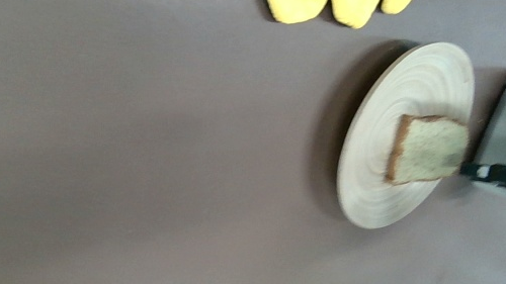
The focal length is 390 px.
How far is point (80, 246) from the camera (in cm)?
42.7
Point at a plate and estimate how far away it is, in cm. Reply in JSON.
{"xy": [423, 80], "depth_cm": 58.7}
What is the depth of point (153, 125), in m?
0.416
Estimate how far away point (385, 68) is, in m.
0.569
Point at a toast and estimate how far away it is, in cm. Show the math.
Location: (430, 148)
Edge pixels: (419, 181), (438, 116)
Apparent span = sqrt((438 - 419)^2 + (181 - 116)^2) = 68 px
Real span ≈ 11.0 cm
Distance = focal length * real span / apparent span = 390 * 11.0 / 68 = 63.1 cm
